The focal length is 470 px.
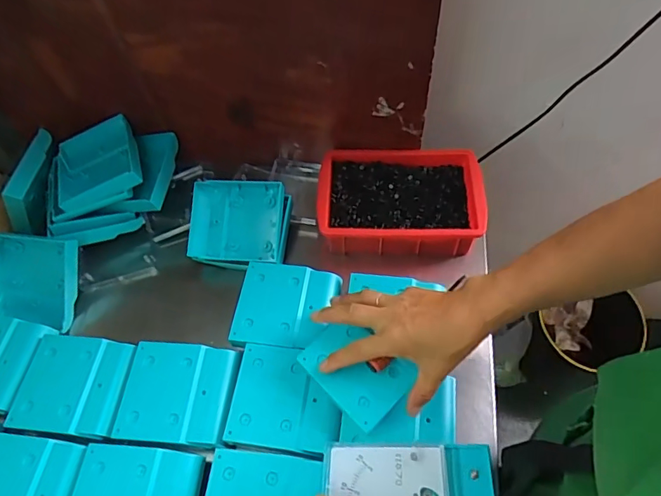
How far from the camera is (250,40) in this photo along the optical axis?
496 mm

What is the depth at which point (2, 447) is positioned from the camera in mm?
470

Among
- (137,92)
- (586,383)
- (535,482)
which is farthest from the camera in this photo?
(586,383)

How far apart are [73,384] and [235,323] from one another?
0.181 meters

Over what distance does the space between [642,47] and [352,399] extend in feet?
1.885

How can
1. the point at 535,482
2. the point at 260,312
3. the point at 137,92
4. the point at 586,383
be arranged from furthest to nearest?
the point at 586,383 → the point at 137,92 → the point at 260,312 → the point at 535,482

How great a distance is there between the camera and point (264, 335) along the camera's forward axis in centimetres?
51.7

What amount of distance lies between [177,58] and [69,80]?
0.520 ft

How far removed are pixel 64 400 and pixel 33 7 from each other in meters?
0.420

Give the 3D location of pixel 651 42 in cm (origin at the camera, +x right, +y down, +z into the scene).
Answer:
(40.7, -26.1, 59.0)

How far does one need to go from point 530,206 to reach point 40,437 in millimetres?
863

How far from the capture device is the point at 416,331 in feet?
1.370

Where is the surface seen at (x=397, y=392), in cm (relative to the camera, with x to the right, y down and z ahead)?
(6.5, 14.1, 45.1)

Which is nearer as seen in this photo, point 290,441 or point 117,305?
point 290,441

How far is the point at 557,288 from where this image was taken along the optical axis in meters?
0.388

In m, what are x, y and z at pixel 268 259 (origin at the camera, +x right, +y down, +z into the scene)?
(-0.079, 0.014, 0.589)

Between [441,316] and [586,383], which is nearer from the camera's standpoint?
[441,316]

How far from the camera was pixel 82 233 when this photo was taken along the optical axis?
595 millimetres

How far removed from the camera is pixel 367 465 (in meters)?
0.329

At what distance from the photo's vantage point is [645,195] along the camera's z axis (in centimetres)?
36.2

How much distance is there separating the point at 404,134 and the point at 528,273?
0.895 feet

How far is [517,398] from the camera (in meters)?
1.293

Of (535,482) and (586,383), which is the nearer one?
(535,482)
